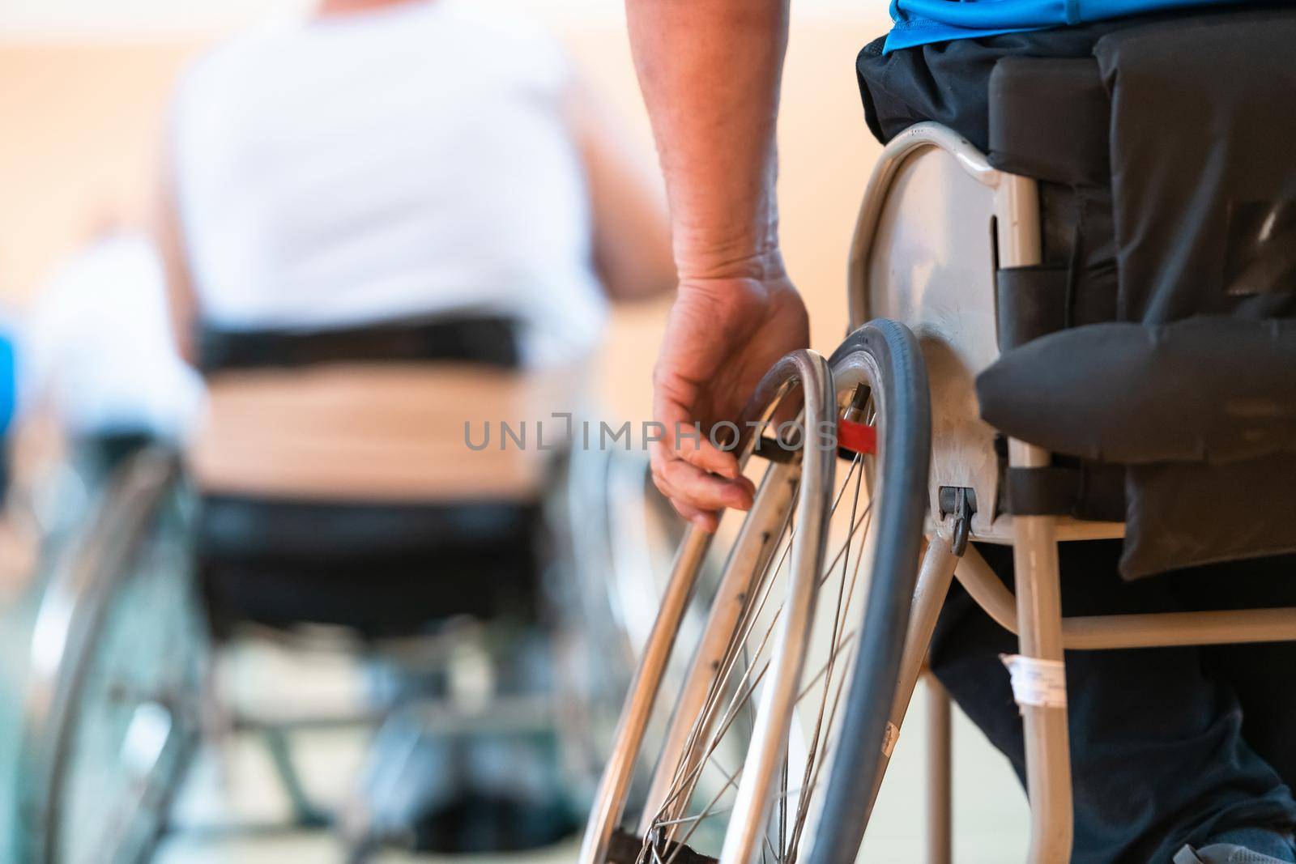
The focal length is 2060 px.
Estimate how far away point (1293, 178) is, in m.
1.158
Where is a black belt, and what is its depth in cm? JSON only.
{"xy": [364, 343], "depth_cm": 229.4}
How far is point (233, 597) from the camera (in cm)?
240.2
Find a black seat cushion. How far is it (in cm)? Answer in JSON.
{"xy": [367, 563], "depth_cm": 234.4}
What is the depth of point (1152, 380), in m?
1.142
